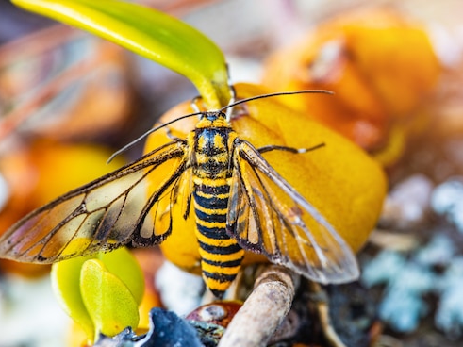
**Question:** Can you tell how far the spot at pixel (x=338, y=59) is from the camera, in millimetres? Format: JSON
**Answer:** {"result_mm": 108}

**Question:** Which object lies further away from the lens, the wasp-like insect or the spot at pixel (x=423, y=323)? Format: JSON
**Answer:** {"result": "spot at pixel (x=423, y=323)"}

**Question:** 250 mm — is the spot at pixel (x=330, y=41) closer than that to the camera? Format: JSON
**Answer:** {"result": true}

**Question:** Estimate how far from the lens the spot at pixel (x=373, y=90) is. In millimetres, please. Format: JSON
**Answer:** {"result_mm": 113}

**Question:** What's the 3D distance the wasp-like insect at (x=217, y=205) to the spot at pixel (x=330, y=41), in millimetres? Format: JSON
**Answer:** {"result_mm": 34}

